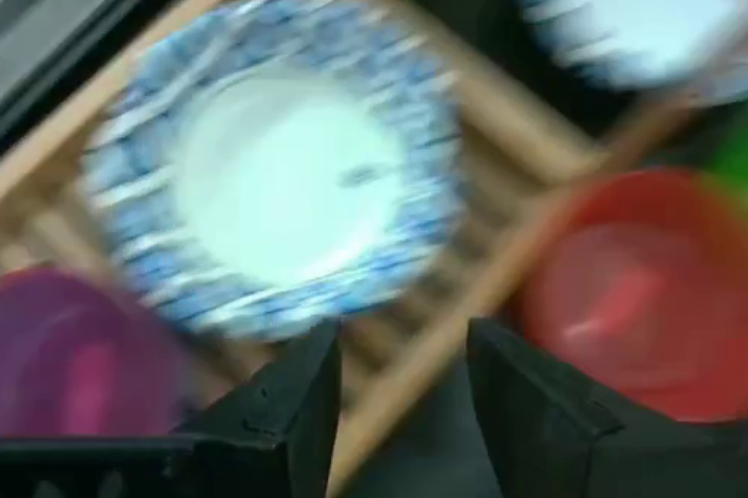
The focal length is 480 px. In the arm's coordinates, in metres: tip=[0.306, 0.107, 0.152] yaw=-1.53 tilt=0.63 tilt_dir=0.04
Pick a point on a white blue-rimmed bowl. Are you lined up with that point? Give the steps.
White blue-rimmed bowl: pixel (306, 48)
Going straight down, the gripper lands at: (383, 369)
Offset right in the picture ≈ -0.040 m
Offset up in the picture ≈ 0.165 m
Picture right, in the arm's axes = (cos(yaw), sin(yaw)) = (cos(-1.53), sin(-1.53)) = (0.041, -0.999)
Picture up, in the arm's axes = (-sin(yaw), cos(yaw)) = (0.999, 0.041)
Move = offset right × picture right + offset up × picture up = -0.040 × (0.041, -0.999) + 0.165 × (0.999, 0.041) = (0.163, 0.047) m
New position = tip + move = (0.306, 0.107) + (0.163, 0.047) = (0.469, 0.154) m
Distance to move = √(0.163² + 0.047²) = 0.170 m
Lined up (within 0.02 m)? 0.170 ≥ 0.02, so no
